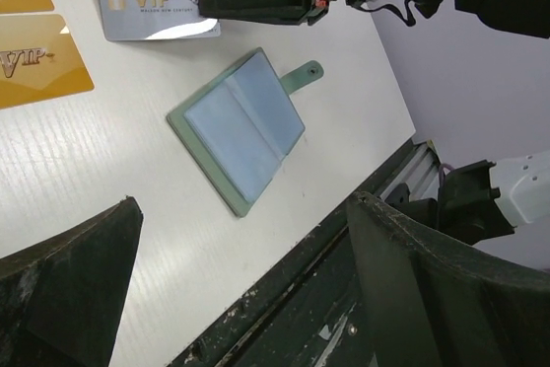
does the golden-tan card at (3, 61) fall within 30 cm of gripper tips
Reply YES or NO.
YES
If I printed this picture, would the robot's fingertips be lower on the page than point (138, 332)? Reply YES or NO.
NO
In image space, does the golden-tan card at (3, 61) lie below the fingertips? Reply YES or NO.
NO
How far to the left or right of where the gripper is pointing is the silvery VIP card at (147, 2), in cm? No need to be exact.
8 cm to the left
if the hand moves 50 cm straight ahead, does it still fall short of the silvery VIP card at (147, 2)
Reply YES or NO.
NO
